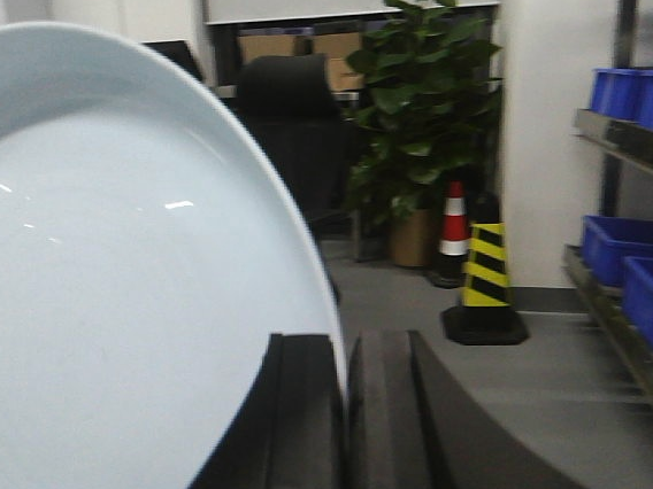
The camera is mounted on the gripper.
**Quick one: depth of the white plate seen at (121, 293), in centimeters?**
Estimated at 17.2cm.

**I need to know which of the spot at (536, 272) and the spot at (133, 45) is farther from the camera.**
It's the spot at (536, 272).

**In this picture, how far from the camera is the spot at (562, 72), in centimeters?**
That's 221.6cm.

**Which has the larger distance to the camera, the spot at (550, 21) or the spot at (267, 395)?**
The spot at (550, 21) sits farther back.

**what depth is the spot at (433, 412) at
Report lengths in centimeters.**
Roughly 8.2cm.

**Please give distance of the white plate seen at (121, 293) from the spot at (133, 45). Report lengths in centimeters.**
Roughly 7.2cm.

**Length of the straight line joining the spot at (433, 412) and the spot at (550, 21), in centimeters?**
Just about 244.6cm.

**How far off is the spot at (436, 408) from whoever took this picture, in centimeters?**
Maybe 8.3cm.

